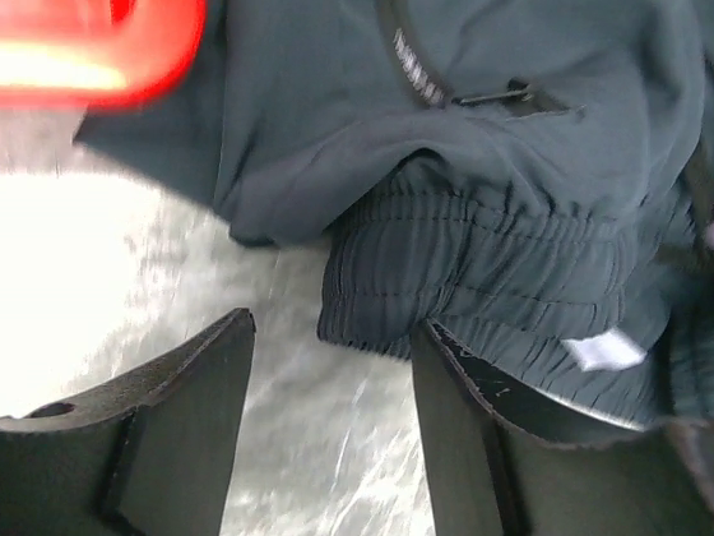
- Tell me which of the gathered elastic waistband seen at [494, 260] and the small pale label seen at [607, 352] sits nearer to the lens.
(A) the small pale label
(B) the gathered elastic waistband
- (B)
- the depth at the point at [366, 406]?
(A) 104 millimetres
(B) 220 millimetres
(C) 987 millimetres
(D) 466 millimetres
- (B)
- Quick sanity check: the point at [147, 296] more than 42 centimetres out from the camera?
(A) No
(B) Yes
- (A)
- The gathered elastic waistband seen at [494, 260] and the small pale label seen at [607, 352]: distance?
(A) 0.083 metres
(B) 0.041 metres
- (A)
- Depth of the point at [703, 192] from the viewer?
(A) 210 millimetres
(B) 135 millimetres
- (A)
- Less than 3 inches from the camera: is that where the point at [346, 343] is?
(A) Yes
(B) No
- (B)
